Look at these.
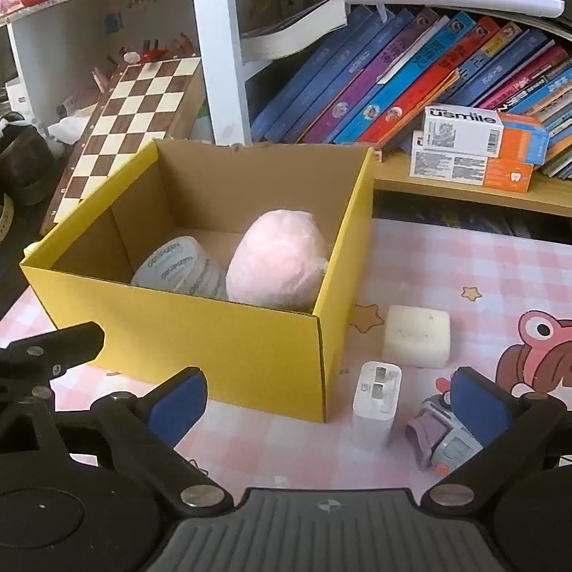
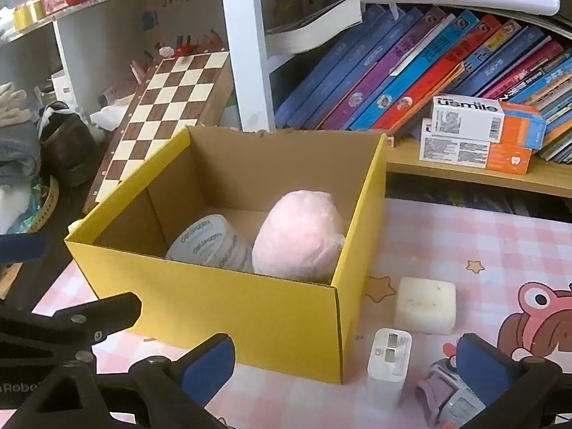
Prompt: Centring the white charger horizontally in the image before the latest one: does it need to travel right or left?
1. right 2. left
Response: 2

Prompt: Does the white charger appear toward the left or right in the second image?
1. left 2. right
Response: 2

